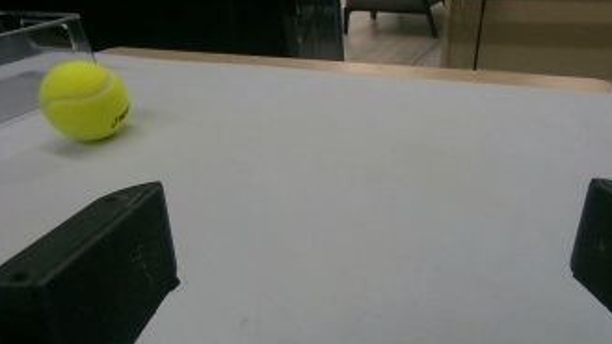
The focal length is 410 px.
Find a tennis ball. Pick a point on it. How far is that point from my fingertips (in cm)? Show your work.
Where the fingertips would meet: pixel (375, 226), depth ≈ 11.2 cm
Tennis ball: pixel (82, 95), depth ≈ 32.1 cm
Forward = object depth − fingertip depth = 32.1 − 11.2 = 20.9 cm
Right of the fingertips ≈ -21.7 cm
Down from the fingertips ≈ -9.2 cm
Total distance = √(forward² + right² + down²) = √(20.9² + (-21.7)² + (-9.2)²) = 31.5 cm
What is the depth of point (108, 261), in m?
0.066
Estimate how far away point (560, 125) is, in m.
0.313
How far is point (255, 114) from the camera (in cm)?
38.4
